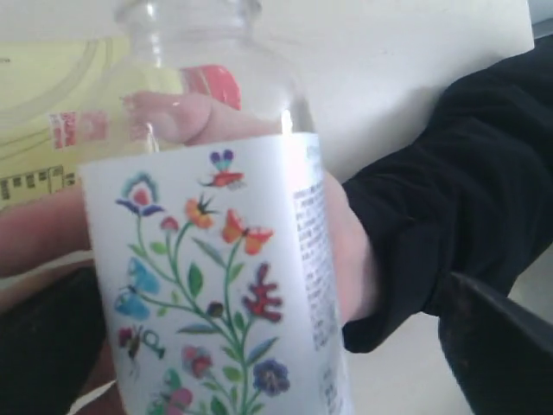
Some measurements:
Q1. Which is further off, the spot at pixel (486, 34) or the spot at pixel (511, 342)?
A1. the spot at pixel (486, 34)

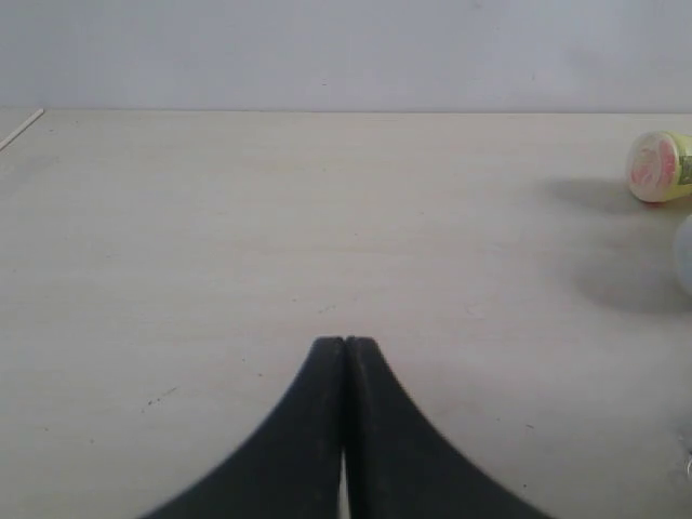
Q2. Which is further off, the spot at pixel (140, 484) or the yellow bottle seen at (657, 167)?
A2. the yellow bottle seen at (657, 167)

